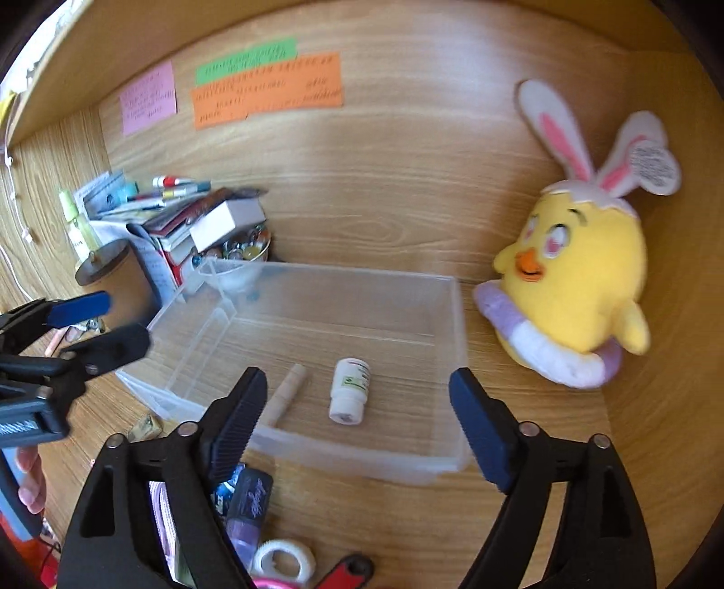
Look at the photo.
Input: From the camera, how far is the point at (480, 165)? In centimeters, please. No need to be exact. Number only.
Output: 25
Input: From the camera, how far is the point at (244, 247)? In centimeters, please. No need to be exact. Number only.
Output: 32
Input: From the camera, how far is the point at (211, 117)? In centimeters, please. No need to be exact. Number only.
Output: 27
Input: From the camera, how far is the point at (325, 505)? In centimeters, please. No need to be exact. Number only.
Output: 16
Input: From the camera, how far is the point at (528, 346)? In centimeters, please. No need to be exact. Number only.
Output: 17
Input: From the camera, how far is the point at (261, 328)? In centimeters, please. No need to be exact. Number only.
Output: 30
